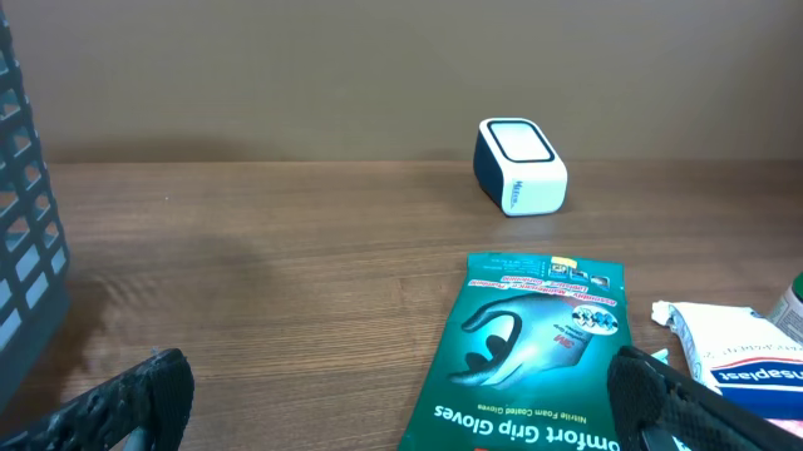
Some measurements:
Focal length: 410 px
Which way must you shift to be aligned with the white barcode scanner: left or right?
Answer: right
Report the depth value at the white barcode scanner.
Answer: 49 centimeters
